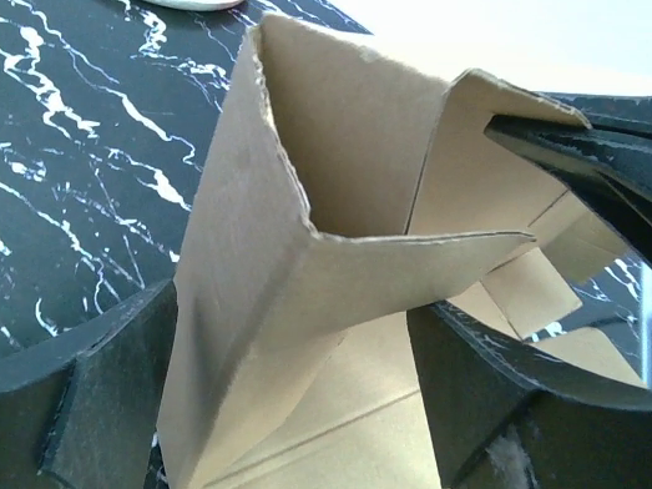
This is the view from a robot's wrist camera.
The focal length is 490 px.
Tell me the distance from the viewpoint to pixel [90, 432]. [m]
0.085
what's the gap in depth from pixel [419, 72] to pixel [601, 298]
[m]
0.335
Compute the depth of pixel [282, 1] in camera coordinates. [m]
0.533
